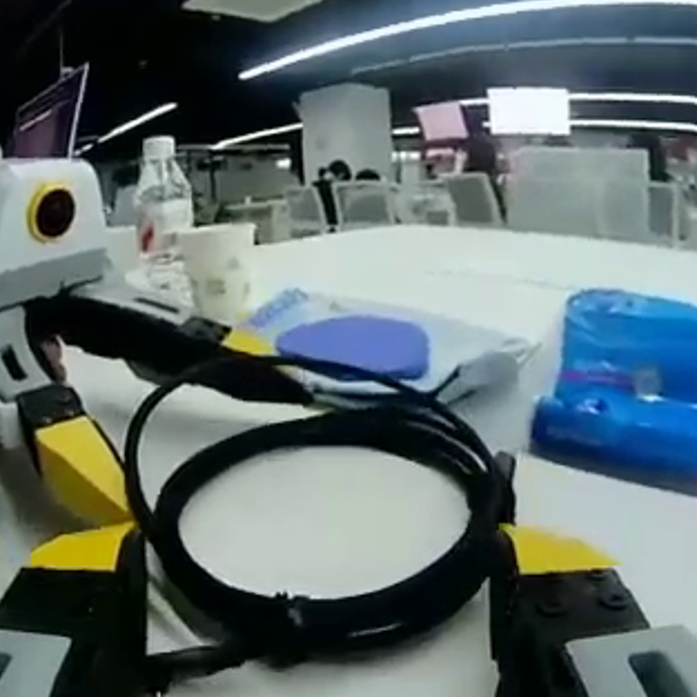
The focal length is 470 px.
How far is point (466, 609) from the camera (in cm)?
11.0
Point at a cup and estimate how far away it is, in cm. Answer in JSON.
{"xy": [214, 250], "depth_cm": 38.3}
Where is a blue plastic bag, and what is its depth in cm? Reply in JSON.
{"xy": [675, 393], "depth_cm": 16.4}
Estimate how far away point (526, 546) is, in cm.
9.0
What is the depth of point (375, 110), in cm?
467.1
